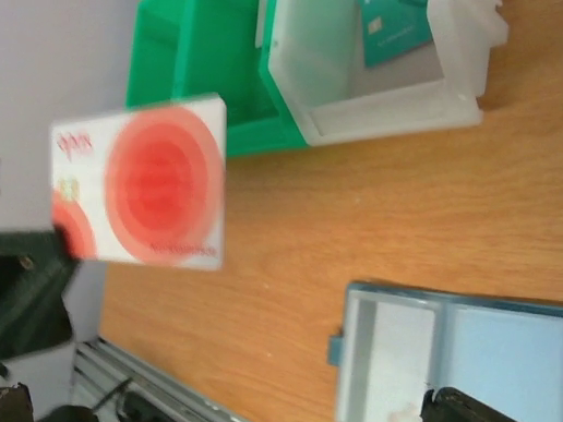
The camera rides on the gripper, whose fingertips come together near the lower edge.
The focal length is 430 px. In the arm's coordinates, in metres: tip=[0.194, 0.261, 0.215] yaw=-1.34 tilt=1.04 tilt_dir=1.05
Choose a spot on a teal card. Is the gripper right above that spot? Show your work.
Teal card: pixel (395, 24)
Where the gripper would land: (531, 367)
Error right in the picture ≈ -0.055 m
Error up in the picture ≈ 0.227 m
Picture right, in the arm's axes = (cos(yaw), sin(yaw)) = (cos(-1.34), sin(-1.34)) = (0.229, -0.973)
Picture up, in the arm's axes = (-sin(yaw), cos(yaw)) = (0.973, 0.229)
Move = error right × picture right + error up × picture up = -0.055 × (0.229, -0.973) + 0.227 × (0.973, 0.229) = (0.208, 0.105) m
Target = tip + move = (0.194, 0.261) + (0.208, 0.105) = (0.402, 0.366) m
Length of the move = √(0.208² + 0.105²) = 0.233 m
Lined up (within 0.02 m)? 0.233 ≥ 0.02, so no
